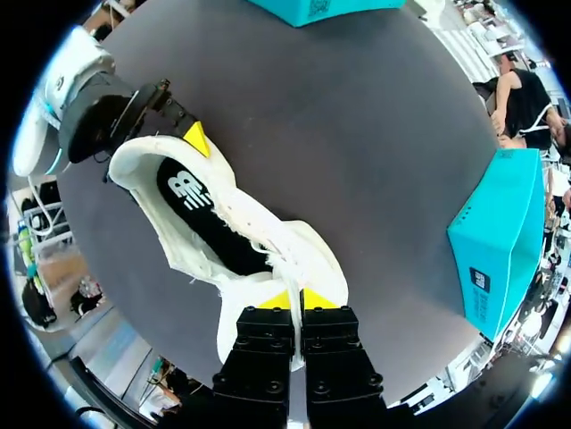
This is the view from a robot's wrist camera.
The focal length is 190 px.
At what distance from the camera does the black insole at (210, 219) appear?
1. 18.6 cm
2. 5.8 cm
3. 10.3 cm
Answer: 1
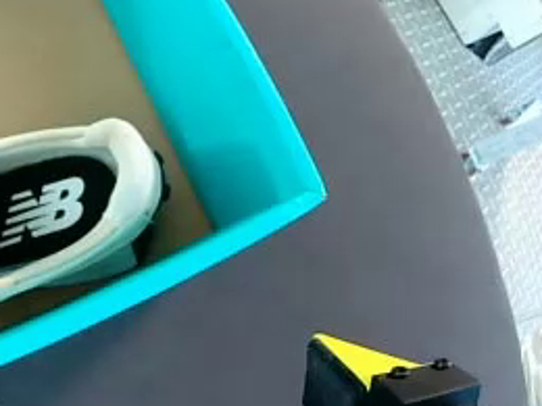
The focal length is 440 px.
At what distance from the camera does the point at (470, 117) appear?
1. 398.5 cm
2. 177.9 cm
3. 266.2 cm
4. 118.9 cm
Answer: 2
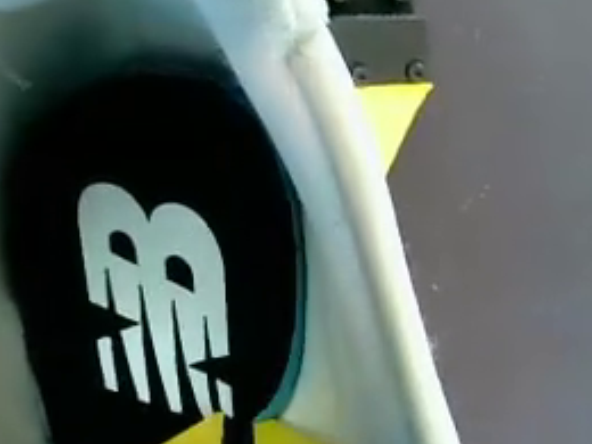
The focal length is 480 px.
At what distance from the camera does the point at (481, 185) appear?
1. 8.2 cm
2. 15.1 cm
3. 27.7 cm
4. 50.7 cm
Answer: 2
